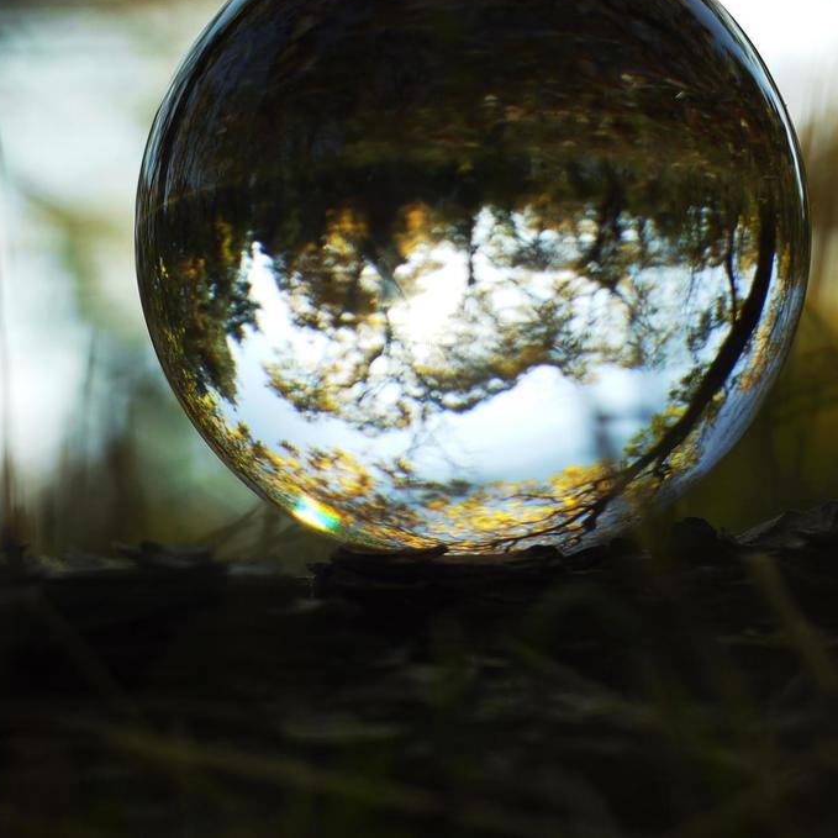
- What's the depth of the point at (462,63) in this frame in inches?
- 11.0 in
- Let me know the depth of the glass sphere @ (469,228). Report lengths in inches.
- 10.8 in
- What's the depth to the point at (715,198) in inches?
- 11.2 in
